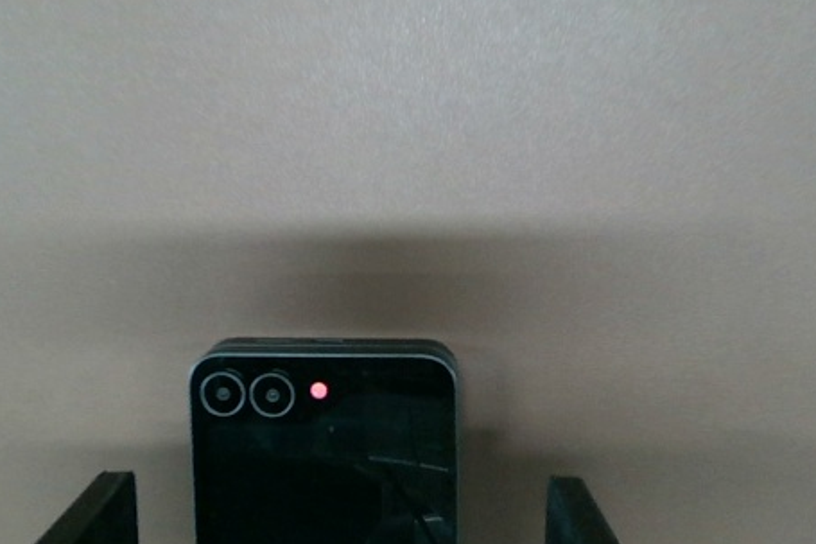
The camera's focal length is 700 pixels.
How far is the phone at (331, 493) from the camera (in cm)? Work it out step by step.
Actual span: about 6.6 cm
Opposite edges: (194, 493), (456, 493)
Apparent span = 456 - 194 = 262 px
Distance = focal length * actual span / apparent span = 700 * 6.6 / 262 = 17.6 cm
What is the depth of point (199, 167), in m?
0.188
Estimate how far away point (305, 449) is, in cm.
17.0
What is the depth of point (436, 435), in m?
0.168
